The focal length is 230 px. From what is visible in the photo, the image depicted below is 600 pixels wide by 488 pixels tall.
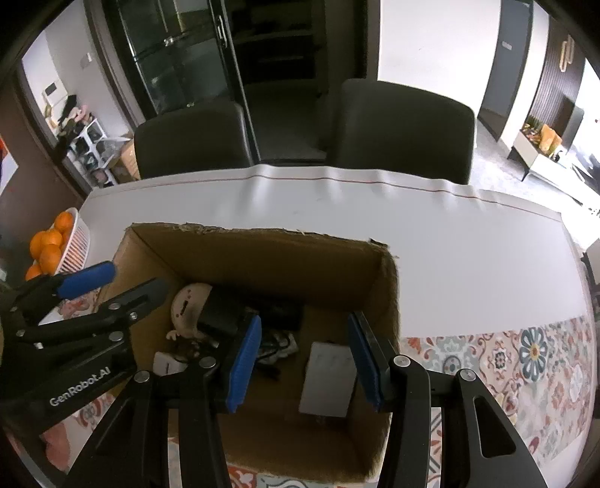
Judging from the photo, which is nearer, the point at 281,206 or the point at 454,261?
the point at 454,261

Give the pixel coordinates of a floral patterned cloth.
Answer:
[525, 359]

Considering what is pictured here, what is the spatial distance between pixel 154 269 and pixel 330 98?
139.8 centimetres

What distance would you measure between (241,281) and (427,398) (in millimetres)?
209

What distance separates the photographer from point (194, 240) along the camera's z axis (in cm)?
17.9

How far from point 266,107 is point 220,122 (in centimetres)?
203.3

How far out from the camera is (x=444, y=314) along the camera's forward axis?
10.30 inches

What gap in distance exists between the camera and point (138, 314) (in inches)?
3.99

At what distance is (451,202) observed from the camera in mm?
353

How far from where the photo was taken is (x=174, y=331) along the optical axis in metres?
0.24

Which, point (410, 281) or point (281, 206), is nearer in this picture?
point (410, 281)

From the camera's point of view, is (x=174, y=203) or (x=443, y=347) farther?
(x=174, y=203)

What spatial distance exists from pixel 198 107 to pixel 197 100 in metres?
1.04

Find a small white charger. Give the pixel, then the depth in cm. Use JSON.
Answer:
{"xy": [165, 365], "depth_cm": 20.1}

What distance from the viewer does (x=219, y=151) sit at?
44.6 centimetres

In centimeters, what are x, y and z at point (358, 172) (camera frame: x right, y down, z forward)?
(10.2, -15.9, 39.7)

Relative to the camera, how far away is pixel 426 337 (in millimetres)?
251

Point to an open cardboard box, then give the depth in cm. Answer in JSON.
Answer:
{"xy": [285, 241], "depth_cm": 15.8}

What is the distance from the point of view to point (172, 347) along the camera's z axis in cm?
24.5

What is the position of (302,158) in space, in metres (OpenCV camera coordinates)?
(-0.010, -0.688, 1.493)
